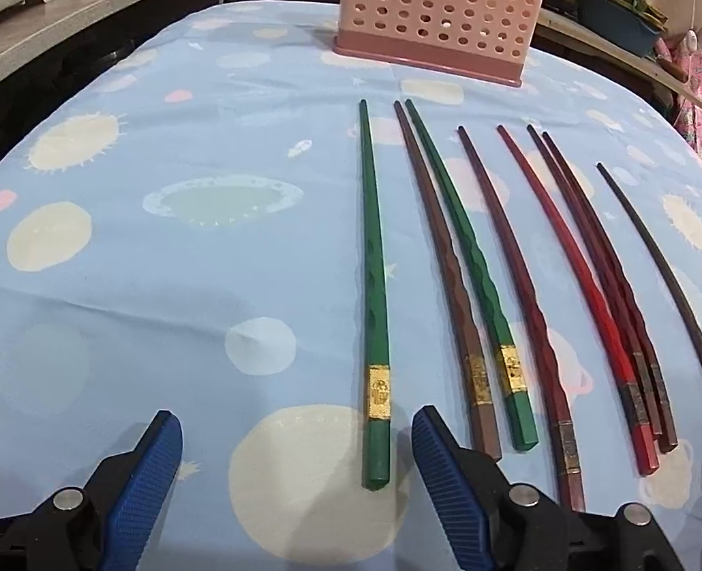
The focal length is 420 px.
[request] Based on this photo, what's the distance between the surface at (232, 526) and the surface at (223, 74)?
[reply] I get 303 mm.
[request] Hey, which is nearer the camera, the surface at (223, 74) or the surface at (46, 475)?
[reply] I'd say the surface at (46, 475).
[request] Is the surface at (148, 547) or is the surface at (215, 240) the farther one from the camera?
[reply] the surface at (215, 240)
[request] Judging from the image, how far is the surface at (263, 24) from the surface at (148, 547)?
[reply] Looks like 463 mm.
[request] Distance of the surface at (46, 475) relative to the surface at (215, 240)?
[reply] roughly 115 mm
[request] Quick one: depth of the surface at (263, 24)?
[reply] I'd say 384 mm.
[request] Please tell me the depth of the surface at (232, 526) as seen from the camera.
[reply] Its depth is about 101 mm.
